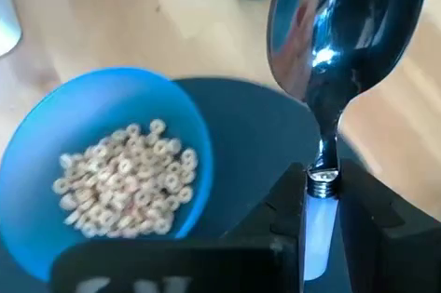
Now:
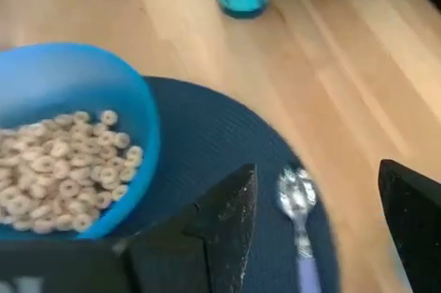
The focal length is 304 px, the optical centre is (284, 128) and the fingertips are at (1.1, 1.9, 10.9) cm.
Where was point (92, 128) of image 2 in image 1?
[146, 139]
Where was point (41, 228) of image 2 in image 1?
[129, 234]
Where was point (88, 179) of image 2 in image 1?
[156, 188]
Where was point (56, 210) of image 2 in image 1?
[138, 218]
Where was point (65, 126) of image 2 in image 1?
[122, 141]
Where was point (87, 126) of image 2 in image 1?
[140, 138]
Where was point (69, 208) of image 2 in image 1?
[147, 215]
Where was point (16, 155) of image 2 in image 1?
[91, 176]
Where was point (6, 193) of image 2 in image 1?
[94, 209]
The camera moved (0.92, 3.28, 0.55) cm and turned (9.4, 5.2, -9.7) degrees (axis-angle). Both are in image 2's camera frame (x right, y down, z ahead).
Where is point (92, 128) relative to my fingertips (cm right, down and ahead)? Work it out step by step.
Match in image 1: (146, 139)
Lens distortion: small
Corrected for the turn = (146, 139) rotated by (-9.4, -5.2, 9.7) degrees = (105, 164)
Disparity in y = 164 - 128 = 36 px
Pixels from centre = 164 - 128 = 36 px
Depth = (focal length * move down - pixels from centre * move ahead) / disparity = (304 * 3.28 - 36 * 0.55) / 36 = (997.12 - 19.8) / 36 = 977.32 / 36 = 27.1 cm
Right of the camera = (x - centre x) * depth / focal length = (92 - 284) * 27.1 / 304 = -17.1 cm
Down from the camera = (y - centre y) * depth / focal length = (128 - 128) * 27.1 / 304 = 0.0 cm
Offset = (right, down, depth) - fingertips = (-17.1, 0.0, 27.1) - (1.1, 1.9, 10.9) = (-18.2, -1.9, 16.2) cm
Between the fingers? no
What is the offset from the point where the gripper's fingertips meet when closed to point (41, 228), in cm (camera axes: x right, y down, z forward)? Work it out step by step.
Match in image 1: (129, 234)
Lens distortion: small
Corrected for the turn = (129, 234) rotated by (-9.4, -5.2, 9.7) degrees = (57, 267)
Disparity in y = 267 - 228 = 39 px
Pixels from centre = 267 - 128 = 139 px
Depth = (focal length * move down - pixels from centre * move ahead) / disparity = (304 * 3.28 - 139 * 0.55) / 39 = (997.12 - 76.45) / 39 = 920.67 / 39 = 23.6 cm
Right of the camera ≈ -19.1 cm
Down from the camera ≈ 7.9 cm
Offset = (right, down, depth) - fingertips = (-19.1, 7.9, 23.6) - (1.1, 1.9, 10.9) = (-20.2, 6.0, 12.7) cm
Between the fingers? no
